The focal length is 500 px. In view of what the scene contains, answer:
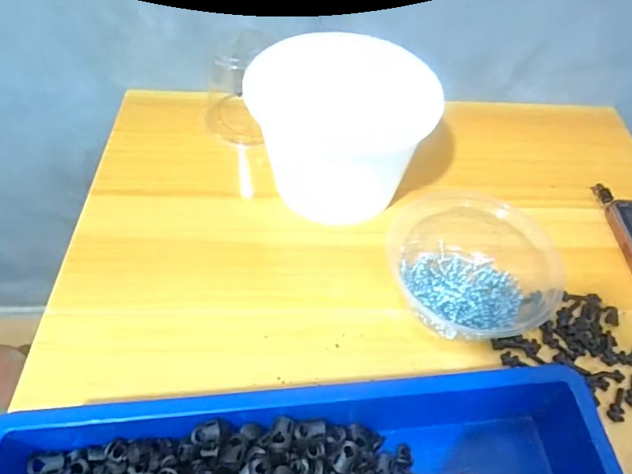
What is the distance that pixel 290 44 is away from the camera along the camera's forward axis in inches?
18.15

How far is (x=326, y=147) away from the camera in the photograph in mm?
451

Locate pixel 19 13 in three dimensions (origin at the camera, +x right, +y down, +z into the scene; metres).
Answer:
(-0.298, -0.225, 0.524)

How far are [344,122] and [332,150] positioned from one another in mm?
27

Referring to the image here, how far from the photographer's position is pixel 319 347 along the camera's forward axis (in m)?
0.40

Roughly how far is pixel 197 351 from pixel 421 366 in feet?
0.58

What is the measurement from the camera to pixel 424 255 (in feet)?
1.48

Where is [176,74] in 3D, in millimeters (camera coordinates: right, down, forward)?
(-162, -189, 594)

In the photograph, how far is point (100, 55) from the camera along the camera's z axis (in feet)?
1.85

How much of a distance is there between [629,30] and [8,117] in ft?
2.44

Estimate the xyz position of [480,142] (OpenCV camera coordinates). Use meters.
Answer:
(0.188, -0.108, 0.563)

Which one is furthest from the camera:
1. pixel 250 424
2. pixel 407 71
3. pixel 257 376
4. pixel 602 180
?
pixel 602 180

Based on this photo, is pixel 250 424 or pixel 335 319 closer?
pixel 250 424

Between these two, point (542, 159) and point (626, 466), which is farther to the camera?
point (542, 159)

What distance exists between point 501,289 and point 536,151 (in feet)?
0.73

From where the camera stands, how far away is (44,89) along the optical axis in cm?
59.7

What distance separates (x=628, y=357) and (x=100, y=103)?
0.62 m

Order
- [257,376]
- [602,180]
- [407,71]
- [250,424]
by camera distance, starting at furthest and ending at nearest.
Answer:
[602,180], [407,71], [257,376], [250,424]

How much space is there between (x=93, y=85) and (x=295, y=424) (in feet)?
1.55

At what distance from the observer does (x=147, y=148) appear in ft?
1.76

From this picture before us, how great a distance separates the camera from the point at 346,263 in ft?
1.51

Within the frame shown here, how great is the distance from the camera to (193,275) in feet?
1.47

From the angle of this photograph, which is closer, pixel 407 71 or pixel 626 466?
pixel 626 466
